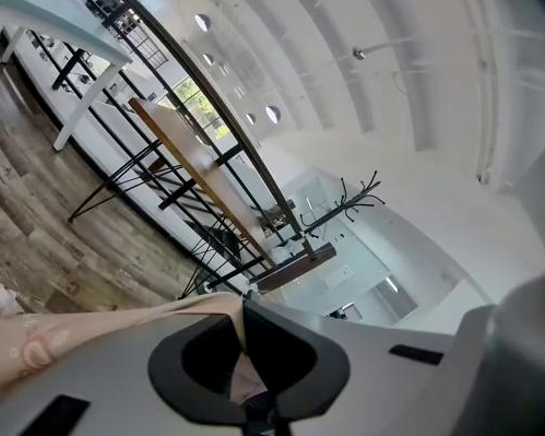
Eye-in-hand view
### Determine whether the spot at [224, 75] is located at a distance greater than 9.8 m from the camera.
Options: No | Yes
No

### Quick sanity check: the spot at [187, 267] more than 2 m out from the camera?
Options: No | Yes
No

### How far does the camera sit from the spot at [132, 225]?
Options: 0.89 m | 1.74 m | 3.43 m
0.89 m

### The spot at [129, 301] — depth?
Options: 1.10 m | 3.70 m | 0.60 m | 2.02 m
0.60 m

### Give me the range from the camera to the spot at [366, 251].
Options: 3.68 m | 5.87 m
3.68 m

